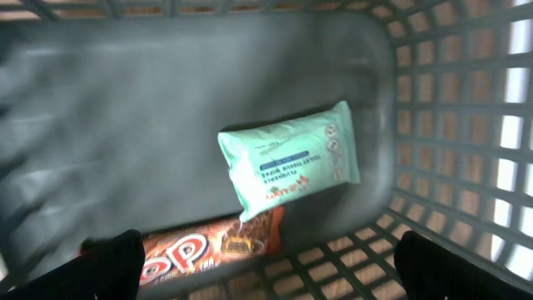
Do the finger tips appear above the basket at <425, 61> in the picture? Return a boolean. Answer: False
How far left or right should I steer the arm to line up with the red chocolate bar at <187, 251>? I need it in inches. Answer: left 2.7
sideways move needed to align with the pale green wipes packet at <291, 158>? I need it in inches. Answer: right 0.9
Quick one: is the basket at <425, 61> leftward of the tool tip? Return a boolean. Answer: False
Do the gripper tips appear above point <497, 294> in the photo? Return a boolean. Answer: True
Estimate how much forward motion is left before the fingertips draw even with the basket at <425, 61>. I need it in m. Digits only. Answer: 0.189
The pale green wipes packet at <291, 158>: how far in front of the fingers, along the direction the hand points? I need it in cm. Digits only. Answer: 14.6
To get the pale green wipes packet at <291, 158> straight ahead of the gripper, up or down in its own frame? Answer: down
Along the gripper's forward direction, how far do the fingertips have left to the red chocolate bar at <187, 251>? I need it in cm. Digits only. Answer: 10.0
